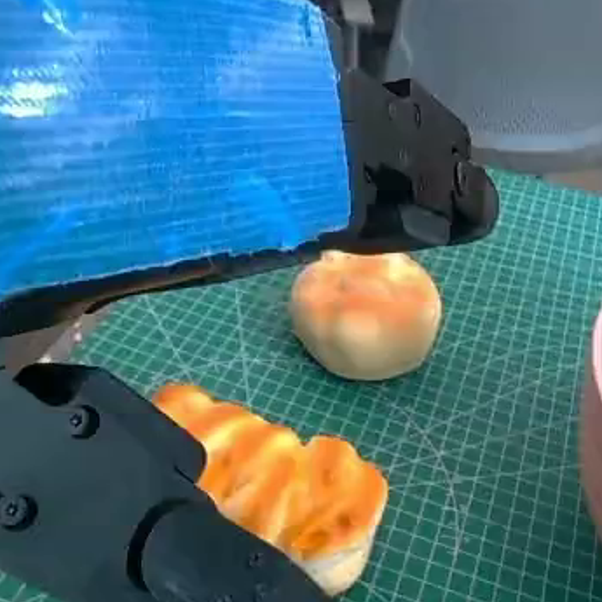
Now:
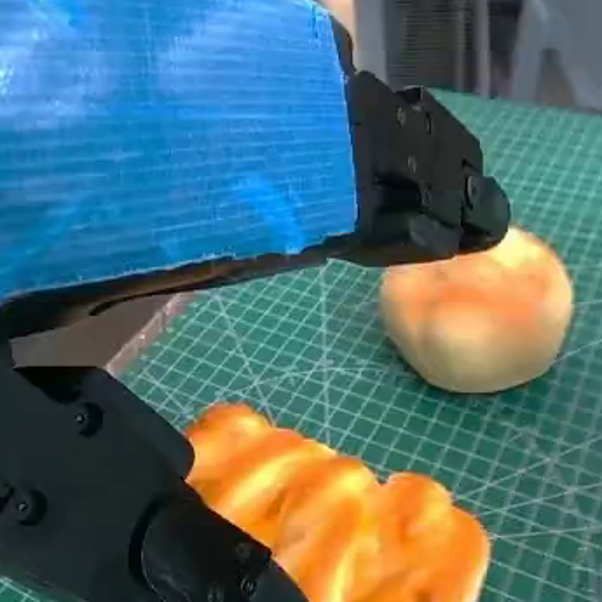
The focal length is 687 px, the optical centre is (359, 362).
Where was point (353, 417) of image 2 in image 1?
[270, 398]
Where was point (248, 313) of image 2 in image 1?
[173, 311]
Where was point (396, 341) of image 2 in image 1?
[302, 338]
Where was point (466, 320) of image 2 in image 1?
[362, 322]
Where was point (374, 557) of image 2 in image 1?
[305, 495]
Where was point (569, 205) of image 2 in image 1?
hidden
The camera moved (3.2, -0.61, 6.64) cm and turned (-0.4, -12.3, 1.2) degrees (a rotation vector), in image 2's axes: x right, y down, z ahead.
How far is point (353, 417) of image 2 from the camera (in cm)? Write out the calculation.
In image 1: (270, 398)
Lens distortion: small
Corrected for the turn = (270, 398) rotated by (0.4, 12.3, -1.2) degrees = (419, 393)
Shift in x = 419 - 353 = 66 px
Pixels from centre = 419 - 359 = 60 px
Depth = (focal length × move right - pixels from centre × move ahead) / shift = (687 × 3.2 - 60 × 6.64) / 66 = (2198.4 - 398.4) / 66 = 1800 / 66 = 27.3 cm
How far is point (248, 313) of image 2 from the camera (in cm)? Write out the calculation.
In image 1: (173, 311)
Lens distortion: small
Corrected for the turn = (173, 311) rotated by (0.4, 12.3, -1.2) degrees = (324, 310)
Shift in x = 324 - 248 = 76 px
Pixels from centre = 324 - 359 = -35 px
Depth = (focal length × move right - pixels from centre × move ahead) / shift = (687 × 3.2 - (-35) × 6.64) / 76 = (2198.4 - (-232.4)) / 76 = 2430.8 / 76 = 32.0 cm
